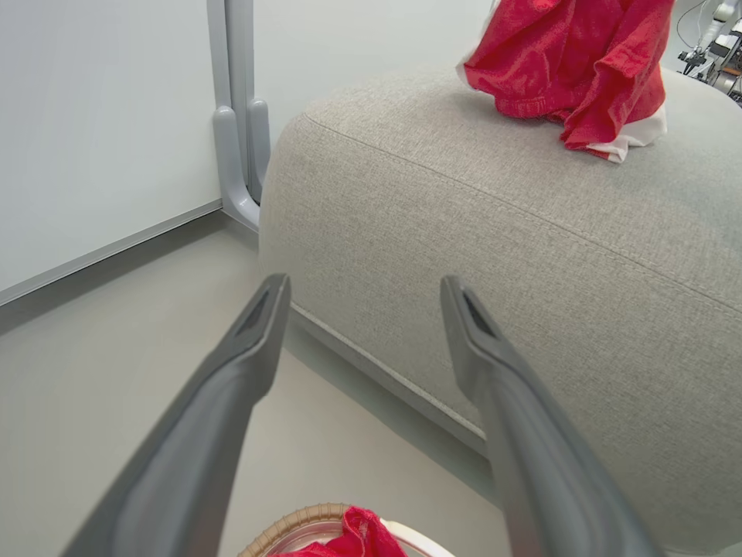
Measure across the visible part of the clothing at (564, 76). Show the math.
Real span ~ 15.8 cm
Endpoints: (458, 70), (662, 82)
Span in pixels = sqrt((662 - 458)**2 + (82 - 70)**2) = 204 px
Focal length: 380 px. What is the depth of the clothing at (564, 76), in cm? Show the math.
Depth = focal length * real span / span in pixels = 380 * 15.8 / 204 = 29.4 cm
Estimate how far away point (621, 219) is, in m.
0.261
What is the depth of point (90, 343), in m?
0.472
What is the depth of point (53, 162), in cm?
41.5
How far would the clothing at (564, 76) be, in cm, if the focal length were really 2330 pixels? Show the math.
Depth = focal length * real span / span in pixels = 2330 * 15.8 / 204 = 180.5 cm
